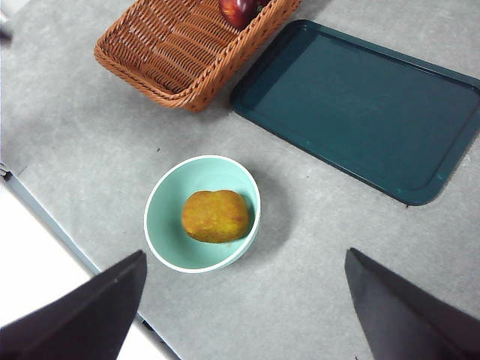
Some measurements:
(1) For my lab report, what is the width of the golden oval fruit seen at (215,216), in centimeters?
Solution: It measures about 6.9 cm.
